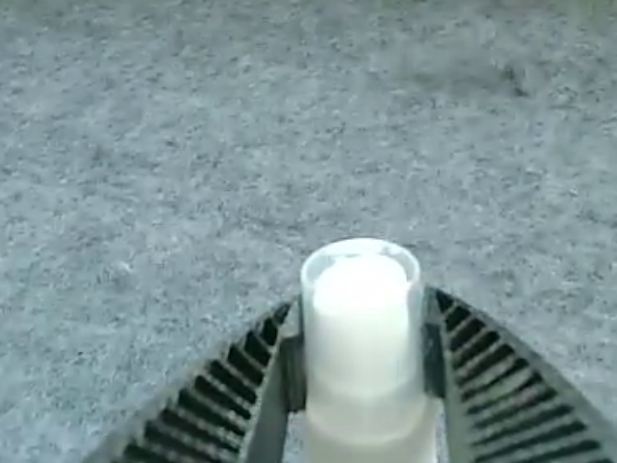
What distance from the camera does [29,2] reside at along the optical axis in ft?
1.17

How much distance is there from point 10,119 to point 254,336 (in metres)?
0.22

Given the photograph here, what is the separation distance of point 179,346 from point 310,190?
70 mm

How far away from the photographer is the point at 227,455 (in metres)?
0.09

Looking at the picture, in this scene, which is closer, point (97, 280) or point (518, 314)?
point (518, 314)

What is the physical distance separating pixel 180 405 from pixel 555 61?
0.747 ft

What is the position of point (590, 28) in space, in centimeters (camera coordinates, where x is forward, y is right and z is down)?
(28.7, 11.5, -8.3)

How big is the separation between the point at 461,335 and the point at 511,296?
0.11 m

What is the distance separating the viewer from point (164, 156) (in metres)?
0.28

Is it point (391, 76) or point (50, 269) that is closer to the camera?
point (50, 269)

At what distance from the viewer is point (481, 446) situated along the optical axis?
0.09m

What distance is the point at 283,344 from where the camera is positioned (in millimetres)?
122

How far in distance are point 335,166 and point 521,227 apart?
0.230 ft

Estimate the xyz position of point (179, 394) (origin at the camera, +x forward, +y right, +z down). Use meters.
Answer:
(0.105, -0.018, 0.023)

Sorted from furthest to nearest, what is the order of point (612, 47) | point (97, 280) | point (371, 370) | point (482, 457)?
point (612, 47), point (97, 280), point (371, 370), point (482, 457)

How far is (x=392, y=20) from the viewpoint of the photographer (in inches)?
12.15

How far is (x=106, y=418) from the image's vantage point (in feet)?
0.71

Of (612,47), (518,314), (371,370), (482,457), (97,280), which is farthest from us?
(612,47)

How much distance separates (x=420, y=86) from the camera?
281mm

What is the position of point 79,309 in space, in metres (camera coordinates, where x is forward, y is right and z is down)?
(0.241, -0.073, 0.025)

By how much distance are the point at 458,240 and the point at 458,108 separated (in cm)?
6.2

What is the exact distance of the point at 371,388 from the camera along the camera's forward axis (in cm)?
12.3

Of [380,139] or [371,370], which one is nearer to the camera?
[371,370]
